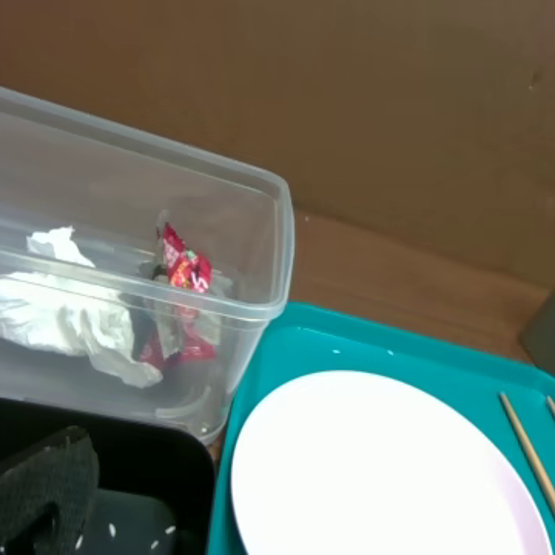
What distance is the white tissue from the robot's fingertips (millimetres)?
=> ~242 mm
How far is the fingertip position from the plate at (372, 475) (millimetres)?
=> ~222 mm
